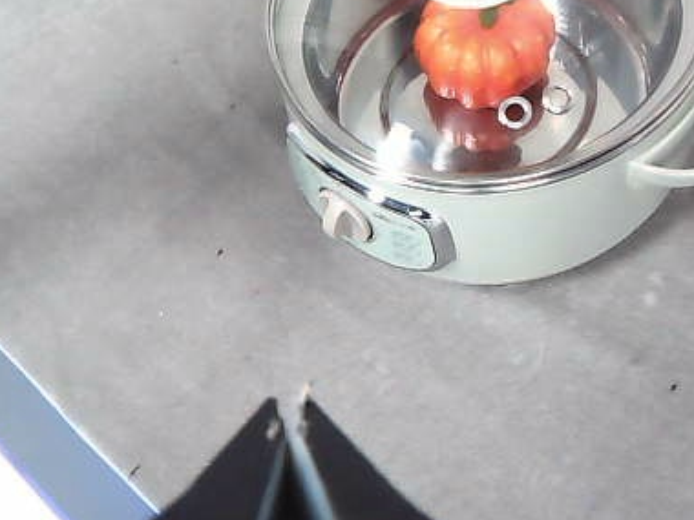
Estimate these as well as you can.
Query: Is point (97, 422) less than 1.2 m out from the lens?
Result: yes
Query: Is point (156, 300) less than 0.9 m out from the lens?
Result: yes
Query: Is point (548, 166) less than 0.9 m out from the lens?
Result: yes
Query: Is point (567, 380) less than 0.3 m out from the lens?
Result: no
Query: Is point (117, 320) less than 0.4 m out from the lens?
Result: no
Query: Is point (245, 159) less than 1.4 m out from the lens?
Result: yes
